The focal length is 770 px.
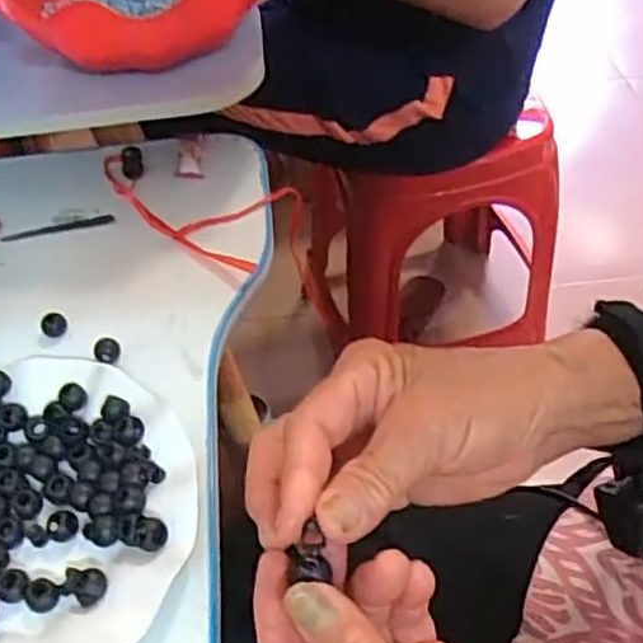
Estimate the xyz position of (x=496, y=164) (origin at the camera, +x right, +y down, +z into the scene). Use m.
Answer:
(0.207, -0.186, 0.924)

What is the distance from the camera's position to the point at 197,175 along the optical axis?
22.26 inches

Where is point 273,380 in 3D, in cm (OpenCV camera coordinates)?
(-7.9, 9.7, 124.8)

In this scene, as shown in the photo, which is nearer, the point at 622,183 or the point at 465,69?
the point at 465,69

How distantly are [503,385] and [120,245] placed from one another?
0.321m

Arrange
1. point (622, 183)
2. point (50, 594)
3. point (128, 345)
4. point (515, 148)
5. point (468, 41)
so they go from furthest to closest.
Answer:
point (622, 183) > point (515, 148) > point (468, 41) > point (128, 345) > point (50, 594)

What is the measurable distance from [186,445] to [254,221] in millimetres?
199

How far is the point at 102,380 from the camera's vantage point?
1.386 ft

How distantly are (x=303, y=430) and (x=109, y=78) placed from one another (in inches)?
13.52

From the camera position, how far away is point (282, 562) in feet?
0.936

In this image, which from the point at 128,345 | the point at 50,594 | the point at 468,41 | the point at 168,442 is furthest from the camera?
the point at 468,41

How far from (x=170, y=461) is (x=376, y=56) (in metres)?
0.499

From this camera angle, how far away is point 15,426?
0.415 m

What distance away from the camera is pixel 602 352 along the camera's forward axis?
332 millimetres

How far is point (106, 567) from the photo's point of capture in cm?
36.5

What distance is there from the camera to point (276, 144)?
2.864 feet

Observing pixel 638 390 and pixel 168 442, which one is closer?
pixel 638 390

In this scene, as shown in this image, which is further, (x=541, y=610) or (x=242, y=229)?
(x=242, y=229)

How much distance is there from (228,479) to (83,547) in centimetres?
40.8

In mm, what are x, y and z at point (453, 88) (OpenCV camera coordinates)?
(130, -232, 775)

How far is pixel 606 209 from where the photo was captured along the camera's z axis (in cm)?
195.8

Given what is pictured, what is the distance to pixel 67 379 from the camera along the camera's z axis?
426mm

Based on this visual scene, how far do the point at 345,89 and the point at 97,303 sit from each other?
15.81 inches
